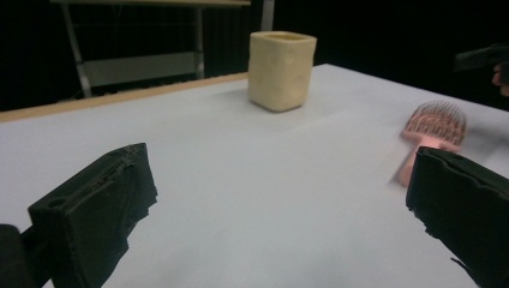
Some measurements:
How wide should I open the fingers to get around the cup @ (281, 51), in centimetres? about 9.7cm
